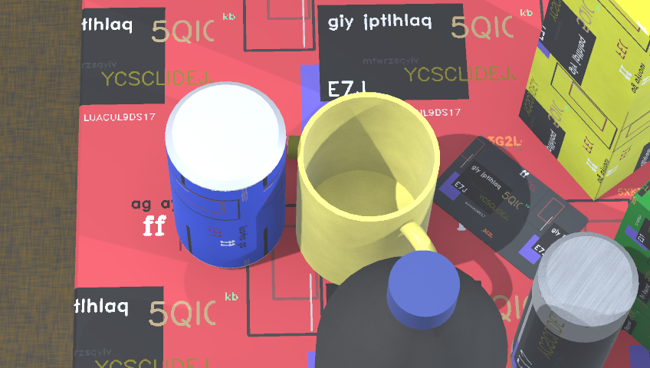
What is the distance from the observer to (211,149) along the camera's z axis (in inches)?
40.69

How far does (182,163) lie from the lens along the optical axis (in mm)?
1030

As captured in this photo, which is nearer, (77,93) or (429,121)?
(429,121)

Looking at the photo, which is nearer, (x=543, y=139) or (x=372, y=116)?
(x=372, y=116)

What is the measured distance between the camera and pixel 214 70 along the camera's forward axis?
1190mm

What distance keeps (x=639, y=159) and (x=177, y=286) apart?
0.945 ft

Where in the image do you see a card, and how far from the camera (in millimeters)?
(505,205), 1157 millimeters

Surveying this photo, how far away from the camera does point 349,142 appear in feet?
3.684

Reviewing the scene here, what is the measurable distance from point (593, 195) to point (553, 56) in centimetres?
10.9

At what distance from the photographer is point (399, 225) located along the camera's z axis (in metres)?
1.055

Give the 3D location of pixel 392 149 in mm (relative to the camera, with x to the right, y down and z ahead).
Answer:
(40, -21, 1123)

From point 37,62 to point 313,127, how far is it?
46.07 inches

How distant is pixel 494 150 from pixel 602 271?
0.191 metres

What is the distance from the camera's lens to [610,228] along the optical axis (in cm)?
115.3

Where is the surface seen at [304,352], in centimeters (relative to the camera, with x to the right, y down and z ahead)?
(-1.2, 9.8, 111.6)

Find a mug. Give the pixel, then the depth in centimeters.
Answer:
[364, 178], 115.8 centimeters

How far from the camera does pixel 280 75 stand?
3.904 feet

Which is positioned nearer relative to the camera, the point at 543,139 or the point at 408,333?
the point at 408,333

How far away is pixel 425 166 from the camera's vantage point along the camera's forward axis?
3.600ft
